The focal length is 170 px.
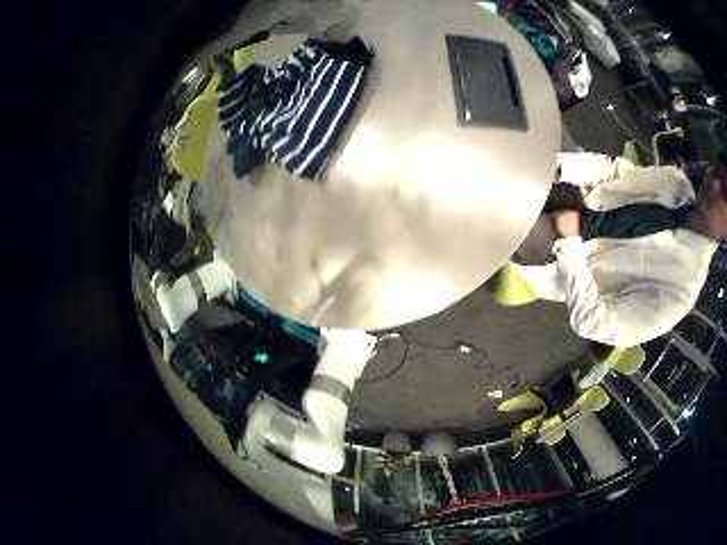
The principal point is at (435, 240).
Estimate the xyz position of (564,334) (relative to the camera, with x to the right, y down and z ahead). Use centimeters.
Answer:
(139.6, 103.3, 141.9)

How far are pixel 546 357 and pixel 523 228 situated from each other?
6.860ft

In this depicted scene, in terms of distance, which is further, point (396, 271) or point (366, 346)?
point (366, 346)

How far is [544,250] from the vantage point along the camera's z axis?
0.434m

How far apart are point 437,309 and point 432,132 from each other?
1.010 feet

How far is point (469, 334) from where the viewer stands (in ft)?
4.064

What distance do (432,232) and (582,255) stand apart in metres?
0.420

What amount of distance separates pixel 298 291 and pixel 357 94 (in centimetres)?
36.7

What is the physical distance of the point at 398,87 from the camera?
218 mm

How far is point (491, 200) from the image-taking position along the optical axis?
0.911 feet

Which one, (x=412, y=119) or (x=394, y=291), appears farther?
(x=394, y=291)

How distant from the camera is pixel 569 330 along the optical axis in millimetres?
1413

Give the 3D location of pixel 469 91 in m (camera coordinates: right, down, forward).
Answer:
(0.056, -0.254, 0.231)

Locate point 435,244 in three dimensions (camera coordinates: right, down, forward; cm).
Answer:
(-0.2, 0.7, 28.1)

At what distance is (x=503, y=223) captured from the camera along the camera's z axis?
28.8 centimetres

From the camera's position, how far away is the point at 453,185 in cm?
26.5

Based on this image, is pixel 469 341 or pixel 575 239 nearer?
pixel 575 239

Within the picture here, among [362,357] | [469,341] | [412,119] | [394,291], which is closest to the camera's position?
[412,119]

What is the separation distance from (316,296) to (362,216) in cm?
18.2

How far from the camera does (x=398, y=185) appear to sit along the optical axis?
10.02 inches

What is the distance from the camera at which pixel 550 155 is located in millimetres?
274

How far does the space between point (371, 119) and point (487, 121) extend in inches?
7.49

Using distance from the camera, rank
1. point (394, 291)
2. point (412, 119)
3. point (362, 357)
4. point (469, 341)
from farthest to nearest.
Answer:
point (469, 341) > point (362, 357) > point (394, 291) > point (412, 119)
